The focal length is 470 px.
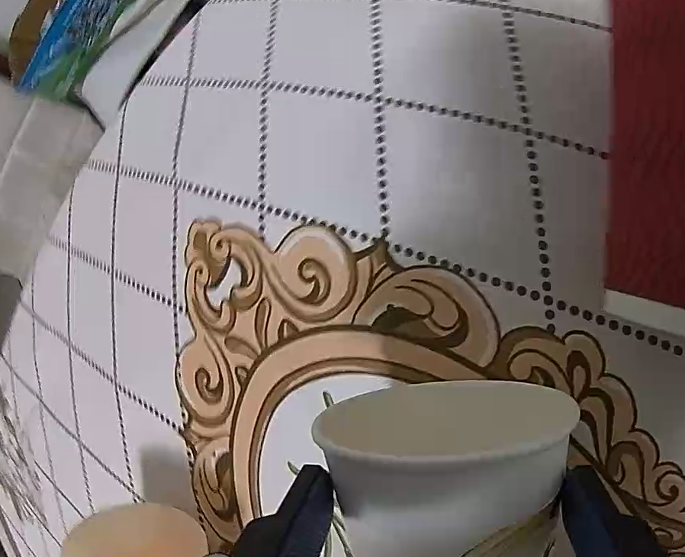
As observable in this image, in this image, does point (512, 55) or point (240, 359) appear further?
point (240, 359)

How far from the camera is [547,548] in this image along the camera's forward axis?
93 millimetres

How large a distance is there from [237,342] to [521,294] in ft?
0.391

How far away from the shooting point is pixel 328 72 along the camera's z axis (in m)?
0.196

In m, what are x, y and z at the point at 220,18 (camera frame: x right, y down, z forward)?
(-0.078, -0.151, 0.238)

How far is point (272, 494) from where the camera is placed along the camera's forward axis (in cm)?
18.5

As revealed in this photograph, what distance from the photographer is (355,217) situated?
18.0 cm

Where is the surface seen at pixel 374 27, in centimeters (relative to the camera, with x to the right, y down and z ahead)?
(0.8, -11.3, 18.9)

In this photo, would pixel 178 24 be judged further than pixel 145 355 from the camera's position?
Yes

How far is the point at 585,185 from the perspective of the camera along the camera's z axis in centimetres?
14.3

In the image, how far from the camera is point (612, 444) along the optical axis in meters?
0.128

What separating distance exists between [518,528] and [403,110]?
0.152 meters

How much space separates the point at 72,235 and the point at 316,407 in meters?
0.215

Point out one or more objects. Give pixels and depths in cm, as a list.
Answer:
- white paper cup [453, 520]: 8.5 cm
- tablecloth [426, 82]: 17.4 cm

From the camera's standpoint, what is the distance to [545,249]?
0.147 metres

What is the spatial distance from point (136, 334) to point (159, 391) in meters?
0.034

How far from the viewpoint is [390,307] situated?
0.170 metres

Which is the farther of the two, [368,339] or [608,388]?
[368,339]
